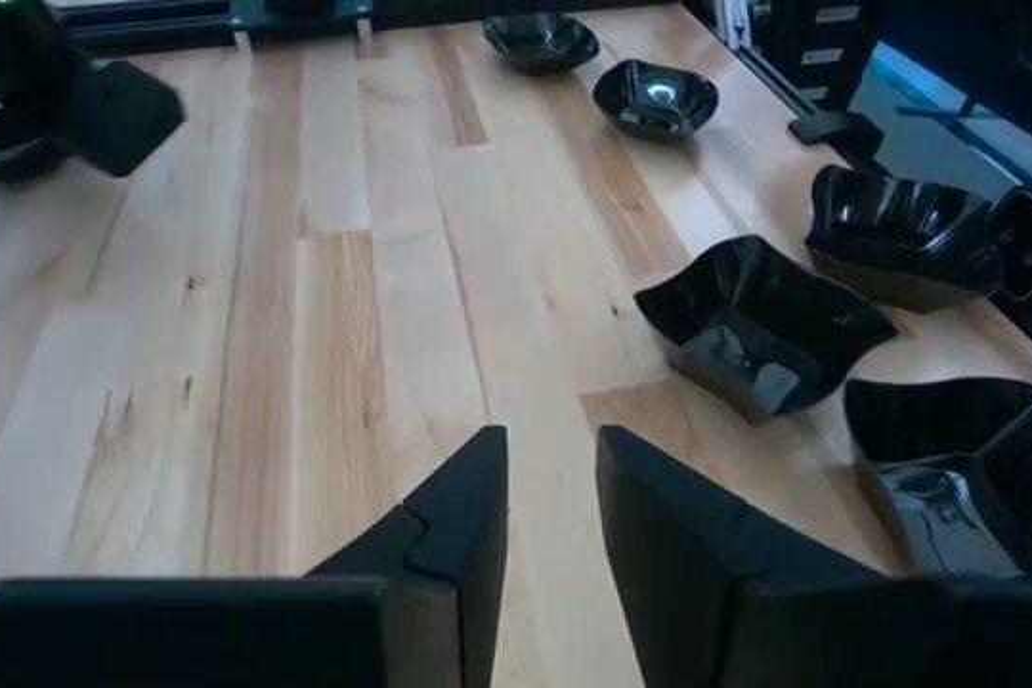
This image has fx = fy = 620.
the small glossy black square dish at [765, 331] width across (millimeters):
86
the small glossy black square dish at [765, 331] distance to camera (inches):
12
